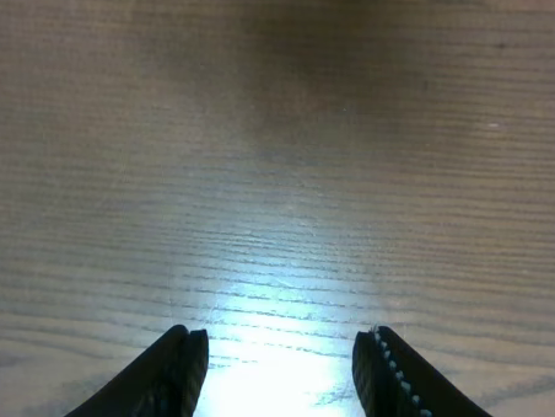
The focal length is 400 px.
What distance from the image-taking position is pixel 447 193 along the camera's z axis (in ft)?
0.63

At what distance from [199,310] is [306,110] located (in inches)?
4.38

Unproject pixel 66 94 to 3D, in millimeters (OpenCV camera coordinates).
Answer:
(-96, -52, 182)

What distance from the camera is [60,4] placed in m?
0.17

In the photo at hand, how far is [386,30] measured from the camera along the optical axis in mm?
178

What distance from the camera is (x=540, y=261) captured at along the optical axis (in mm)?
199

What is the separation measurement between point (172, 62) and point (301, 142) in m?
0.07

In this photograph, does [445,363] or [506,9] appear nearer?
[506,9]

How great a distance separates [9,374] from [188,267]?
0.365 feet

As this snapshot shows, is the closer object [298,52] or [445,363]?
[298,52]

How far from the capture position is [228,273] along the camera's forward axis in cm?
19.8

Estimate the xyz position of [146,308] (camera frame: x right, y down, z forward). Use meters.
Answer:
(-0.066, 0.050, 0.200)

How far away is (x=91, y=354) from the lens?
20.4 cm

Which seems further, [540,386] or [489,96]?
[540,386]

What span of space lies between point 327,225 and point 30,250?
0.477ft

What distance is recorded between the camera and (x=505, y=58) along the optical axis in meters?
0.18

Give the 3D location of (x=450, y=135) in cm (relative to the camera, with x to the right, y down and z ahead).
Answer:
(8.1, -3.4, 18.7)

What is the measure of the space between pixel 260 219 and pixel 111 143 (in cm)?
7.8

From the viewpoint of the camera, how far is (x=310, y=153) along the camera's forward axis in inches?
7.39

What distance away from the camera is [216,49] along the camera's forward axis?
179 mm

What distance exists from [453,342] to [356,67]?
0.15m
